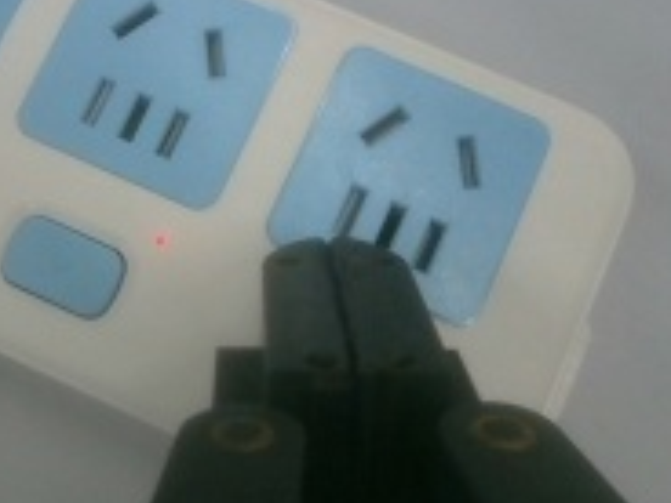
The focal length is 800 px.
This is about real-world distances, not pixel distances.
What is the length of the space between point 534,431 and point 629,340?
0.087 meters

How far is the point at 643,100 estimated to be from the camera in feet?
0.523

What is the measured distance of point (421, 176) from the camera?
0.122m

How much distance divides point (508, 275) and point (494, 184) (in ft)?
0.046

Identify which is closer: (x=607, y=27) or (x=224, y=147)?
(x=224, y=147)

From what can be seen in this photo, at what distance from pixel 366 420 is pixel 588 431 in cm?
8.5

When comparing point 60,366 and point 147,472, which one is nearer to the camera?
point 60,366

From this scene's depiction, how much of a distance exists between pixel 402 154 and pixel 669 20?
2.93 inches

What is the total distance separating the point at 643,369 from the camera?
15.2 cm

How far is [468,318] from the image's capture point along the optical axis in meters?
0.120

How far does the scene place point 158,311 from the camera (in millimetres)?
117

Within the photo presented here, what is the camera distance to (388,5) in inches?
6.20

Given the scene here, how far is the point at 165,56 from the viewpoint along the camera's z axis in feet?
0.399

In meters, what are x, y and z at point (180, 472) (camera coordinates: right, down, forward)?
(-0.013, 0.019, 0.066)

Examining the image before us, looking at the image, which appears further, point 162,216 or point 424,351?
point 162,216

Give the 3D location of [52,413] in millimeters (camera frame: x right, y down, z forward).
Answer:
(-52, 30, 142)

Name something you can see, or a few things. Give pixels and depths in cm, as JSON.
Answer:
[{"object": "blue switch", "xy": [67, 264], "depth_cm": 11.7}]

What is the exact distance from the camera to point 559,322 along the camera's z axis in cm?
12.1
